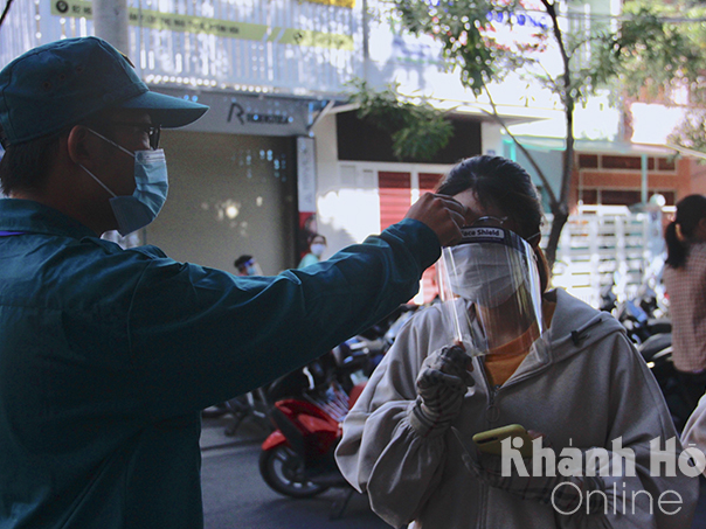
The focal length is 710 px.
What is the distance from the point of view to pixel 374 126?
11.3m

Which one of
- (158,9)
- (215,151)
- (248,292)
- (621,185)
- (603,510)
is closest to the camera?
(248,292)

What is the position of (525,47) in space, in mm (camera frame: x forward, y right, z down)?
(6116, 1479, -1865)

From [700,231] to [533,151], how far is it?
408 inches

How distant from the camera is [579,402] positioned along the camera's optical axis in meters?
1.79

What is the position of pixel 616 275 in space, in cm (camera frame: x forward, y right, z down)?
(1449, 535, 21)

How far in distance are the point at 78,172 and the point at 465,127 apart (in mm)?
11670

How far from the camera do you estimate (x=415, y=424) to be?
5.75 feet

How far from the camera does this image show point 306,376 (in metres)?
6.32

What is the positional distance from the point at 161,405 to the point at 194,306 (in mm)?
180

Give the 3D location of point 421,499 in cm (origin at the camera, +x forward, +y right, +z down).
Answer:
(181, 17, 60)

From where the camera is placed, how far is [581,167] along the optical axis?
15977 millimetres

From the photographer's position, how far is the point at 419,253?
1276 mm

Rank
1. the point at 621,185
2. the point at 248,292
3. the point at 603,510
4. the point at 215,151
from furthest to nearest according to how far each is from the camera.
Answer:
the point at 621,185 → the point at 215,151 → the point at 603,510 → the point at 248,292

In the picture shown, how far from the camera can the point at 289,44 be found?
919 cm

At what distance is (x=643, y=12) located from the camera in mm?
5558

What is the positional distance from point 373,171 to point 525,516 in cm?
1003

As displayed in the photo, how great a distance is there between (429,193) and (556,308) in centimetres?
74

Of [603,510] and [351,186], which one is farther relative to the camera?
[351,186]

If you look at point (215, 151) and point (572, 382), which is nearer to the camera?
point (572, 382)

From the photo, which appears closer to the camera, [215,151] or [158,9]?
[158,9]

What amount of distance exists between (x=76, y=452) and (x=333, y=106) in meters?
9.21

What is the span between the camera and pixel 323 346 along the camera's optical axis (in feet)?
3.99
